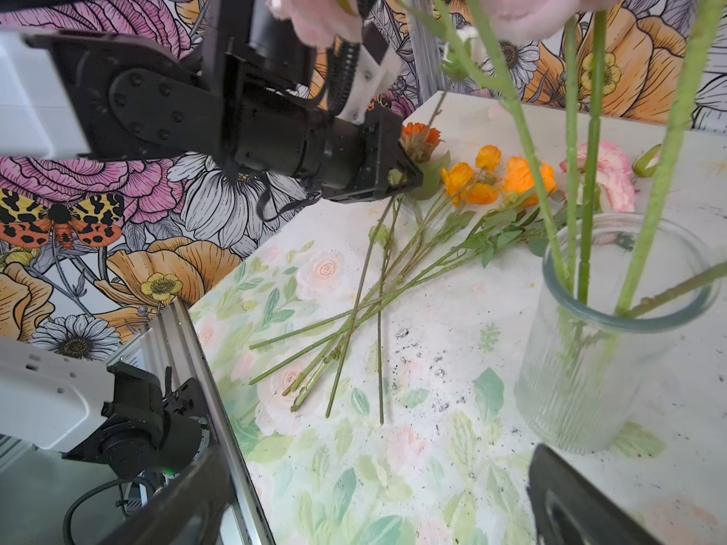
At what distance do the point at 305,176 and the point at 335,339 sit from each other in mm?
229

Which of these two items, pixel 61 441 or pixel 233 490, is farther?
pixel 233 490

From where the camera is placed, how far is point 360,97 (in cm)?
28.7

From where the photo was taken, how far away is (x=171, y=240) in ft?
1.920

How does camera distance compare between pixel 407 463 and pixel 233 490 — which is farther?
pixel 233 490

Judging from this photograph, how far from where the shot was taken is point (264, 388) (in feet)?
1.398

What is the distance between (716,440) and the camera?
0.227 meters

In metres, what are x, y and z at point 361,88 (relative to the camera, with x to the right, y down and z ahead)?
(-0.001, -0.156, 0.287)

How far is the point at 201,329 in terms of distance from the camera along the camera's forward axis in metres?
0.550

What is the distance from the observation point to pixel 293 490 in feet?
1.089

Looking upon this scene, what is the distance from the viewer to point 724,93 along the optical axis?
1.262ft

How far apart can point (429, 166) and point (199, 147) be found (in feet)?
1.387

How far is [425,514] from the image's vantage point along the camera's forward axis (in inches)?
10.77

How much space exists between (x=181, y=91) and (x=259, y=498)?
0.373m

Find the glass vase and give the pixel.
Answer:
(611, 353)

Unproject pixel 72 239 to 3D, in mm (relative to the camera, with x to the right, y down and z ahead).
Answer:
(-455, -48, 504)

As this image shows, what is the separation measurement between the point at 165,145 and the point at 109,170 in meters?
0.403

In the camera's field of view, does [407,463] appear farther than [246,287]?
No
